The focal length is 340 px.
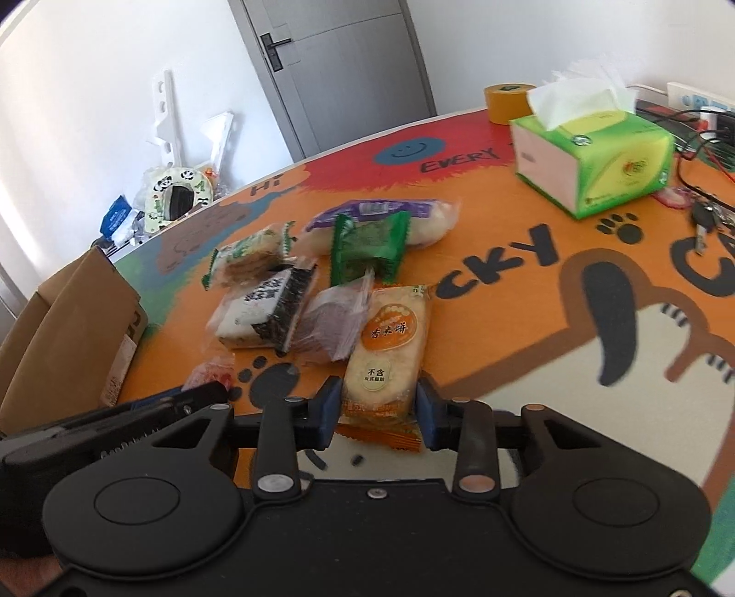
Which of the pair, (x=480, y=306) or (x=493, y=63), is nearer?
(x=480, y=306)

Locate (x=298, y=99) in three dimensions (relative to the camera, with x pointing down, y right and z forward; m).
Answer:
(-1.095, -0.416, 1.579)

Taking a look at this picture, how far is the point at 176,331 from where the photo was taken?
0.914ft

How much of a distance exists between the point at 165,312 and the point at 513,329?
12.75 inches

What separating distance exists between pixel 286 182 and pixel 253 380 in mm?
338

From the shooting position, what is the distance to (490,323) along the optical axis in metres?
0.19

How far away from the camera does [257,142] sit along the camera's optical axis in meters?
1.67

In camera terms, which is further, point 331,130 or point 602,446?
point 331,130

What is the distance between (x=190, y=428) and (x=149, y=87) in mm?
2064

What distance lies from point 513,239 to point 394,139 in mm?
309

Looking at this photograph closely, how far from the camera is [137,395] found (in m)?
0.23

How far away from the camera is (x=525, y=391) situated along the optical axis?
0.16 m

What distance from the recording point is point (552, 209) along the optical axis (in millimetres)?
251

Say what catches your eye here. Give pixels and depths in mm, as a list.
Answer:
- yellow tape roll (506,101): 394 mm
- orange rice cracker packet (391,349): 145 mm
- green tissue box (593,156): 192 mm
- light green biscuit packet (251,255): 239 mm
- dark green packet (368,248): 226 mm
- black-and-white cake packet (267,308): 209 mm

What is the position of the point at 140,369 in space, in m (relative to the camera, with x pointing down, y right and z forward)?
(0.059, -0.214, 0.256)

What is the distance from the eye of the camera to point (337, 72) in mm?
1524

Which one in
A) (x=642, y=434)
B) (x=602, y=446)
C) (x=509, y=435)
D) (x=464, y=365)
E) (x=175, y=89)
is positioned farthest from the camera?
(x=175, y=89)

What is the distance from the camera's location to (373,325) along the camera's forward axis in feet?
0.52
